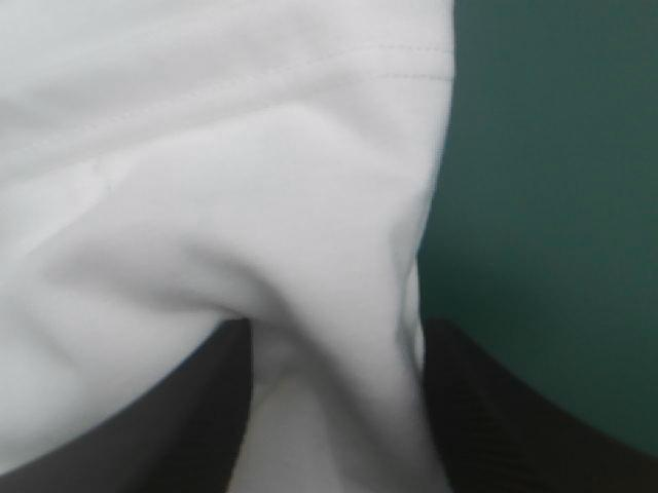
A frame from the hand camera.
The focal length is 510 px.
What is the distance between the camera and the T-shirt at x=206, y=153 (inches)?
5.1 inches.
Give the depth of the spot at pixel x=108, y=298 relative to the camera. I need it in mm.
124 millimeters.
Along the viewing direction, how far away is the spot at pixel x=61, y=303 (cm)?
12.3 centimeters.
